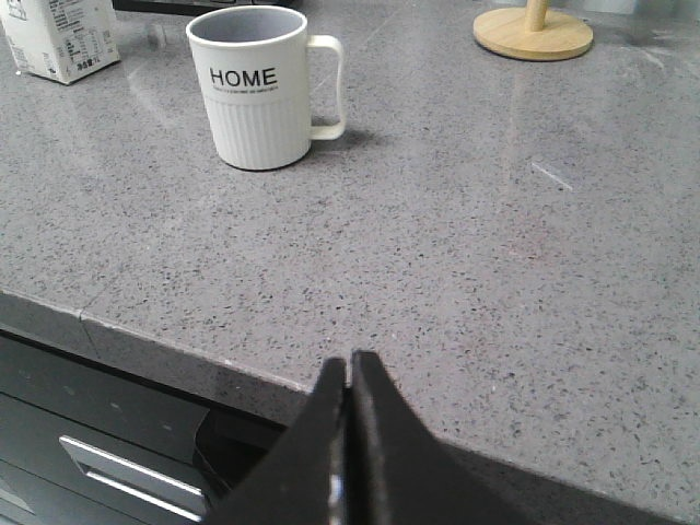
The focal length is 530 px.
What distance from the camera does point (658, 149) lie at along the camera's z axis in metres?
0.400

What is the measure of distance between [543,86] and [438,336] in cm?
31.6

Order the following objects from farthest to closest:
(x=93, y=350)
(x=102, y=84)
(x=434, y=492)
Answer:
1. (x=102, y=84)
2. (x=93, y=350)
3. (x=434, y=492)

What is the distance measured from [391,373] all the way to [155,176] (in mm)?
249

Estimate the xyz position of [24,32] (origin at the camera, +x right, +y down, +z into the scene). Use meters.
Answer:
(-0.322, -0.213, 0.526)

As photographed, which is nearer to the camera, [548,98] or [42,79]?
[548,98]

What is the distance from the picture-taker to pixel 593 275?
11.94 inches

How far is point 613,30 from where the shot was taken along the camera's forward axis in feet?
1.933

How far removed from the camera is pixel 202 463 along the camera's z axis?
39.0 cm

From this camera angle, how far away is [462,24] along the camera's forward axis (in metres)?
0.628

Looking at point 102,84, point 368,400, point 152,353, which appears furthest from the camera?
point 102,84

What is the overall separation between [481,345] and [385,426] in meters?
0.195

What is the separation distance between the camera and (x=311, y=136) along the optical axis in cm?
41.0

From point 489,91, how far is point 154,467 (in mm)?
434

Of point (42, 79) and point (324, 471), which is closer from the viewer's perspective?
point (324, 471)

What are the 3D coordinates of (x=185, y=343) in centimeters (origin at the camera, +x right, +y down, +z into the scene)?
(-8.7, 4.8, 27.6)

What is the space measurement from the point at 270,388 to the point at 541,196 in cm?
22.1

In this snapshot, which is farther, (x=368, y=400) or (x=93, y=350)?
(x=93, y=350)

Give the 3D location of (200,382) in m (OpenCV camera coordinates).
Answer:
(-0.081, 0.069, 0.284)

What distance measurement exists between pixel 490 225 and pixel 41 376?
341mm

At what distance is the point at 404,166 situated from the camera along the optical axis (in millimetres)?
398

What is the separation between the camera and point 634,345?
26.5 centimetres

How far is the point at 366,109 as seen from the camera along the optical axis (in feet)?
1.545
